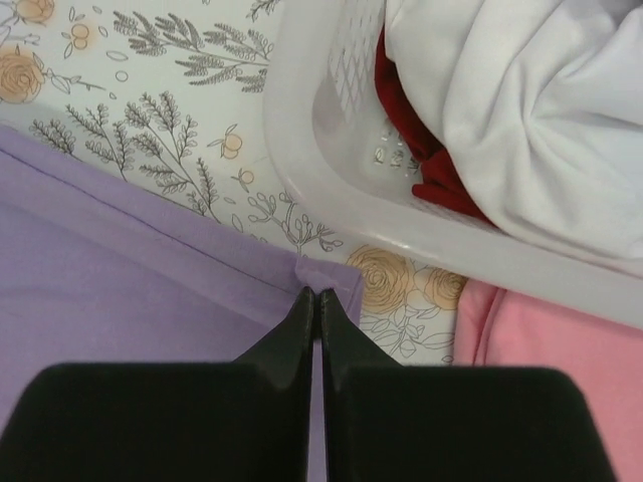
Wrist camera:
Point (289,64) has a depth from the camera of 11.4 cm.
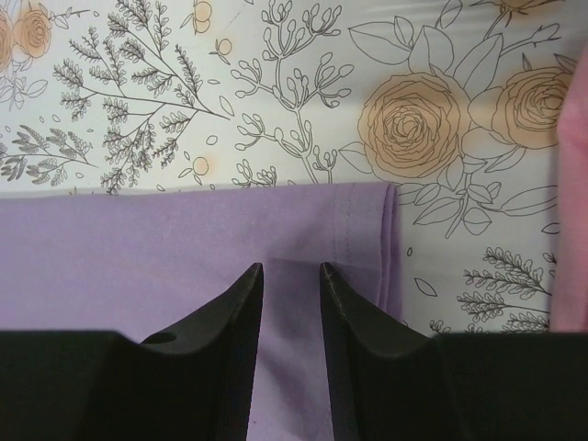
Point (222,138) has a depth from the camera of 16.6 cm.
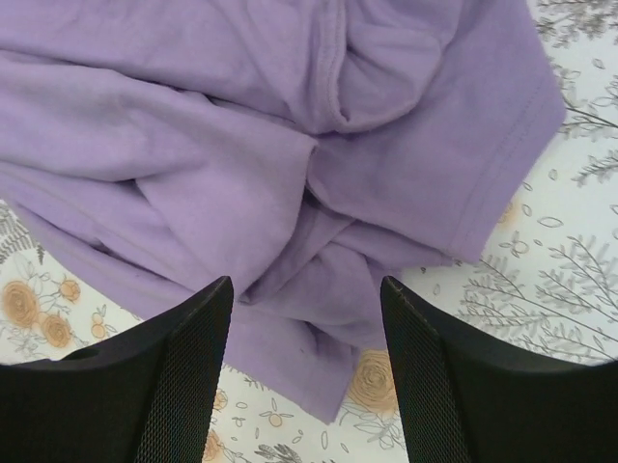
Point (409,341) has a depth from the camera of 10.6 cm.
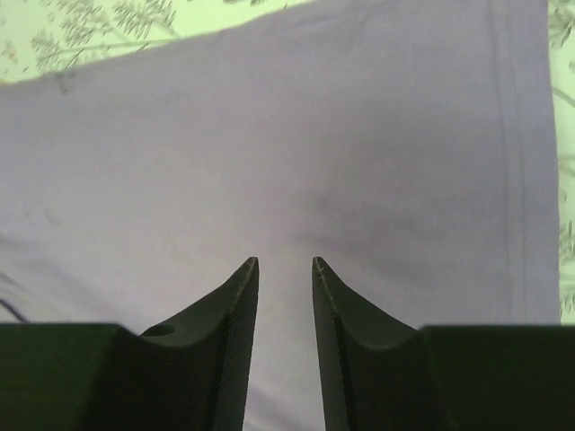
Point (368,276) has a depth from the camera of 20.2 cm.
